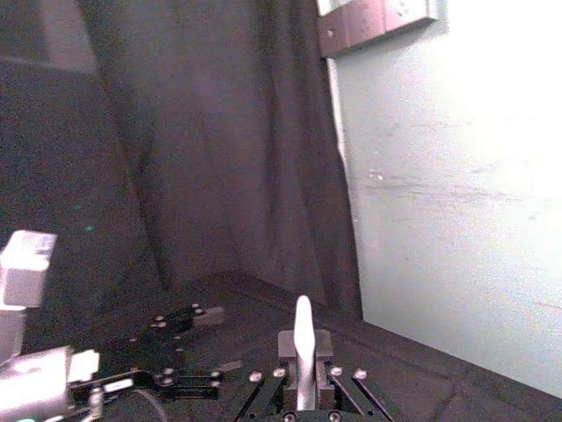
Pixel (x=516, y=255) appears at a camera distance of 0.630 meters.
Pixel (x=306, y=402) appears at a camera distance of 0.142 meters.
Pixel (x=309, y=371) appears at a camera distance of 0.140 meters.
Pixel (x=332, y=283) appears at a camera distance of 0.922 meters.
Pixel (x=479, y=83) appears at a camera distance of 0.607 meters.
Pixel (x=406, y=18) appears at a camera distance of 0.637 meters.
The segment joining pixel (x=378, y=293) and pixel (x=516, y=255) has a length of 0.353 meters.
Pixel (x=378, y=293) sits 0.905 meters from the camera.
